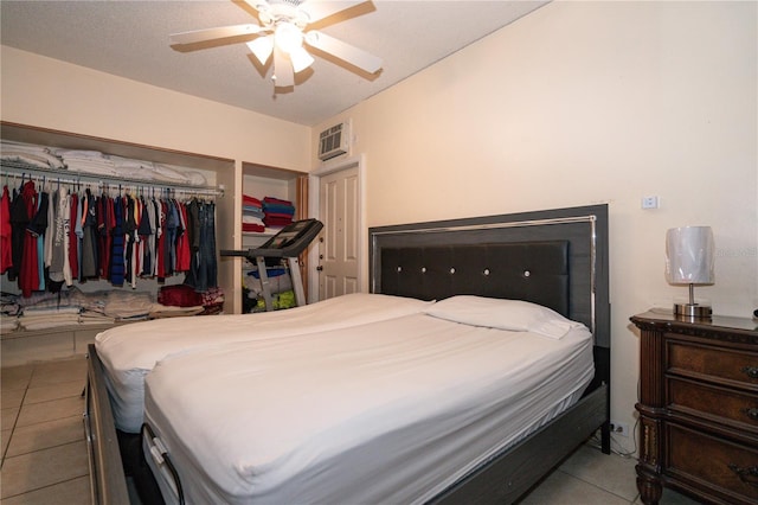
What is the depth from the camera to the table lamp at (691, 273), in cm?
144.9
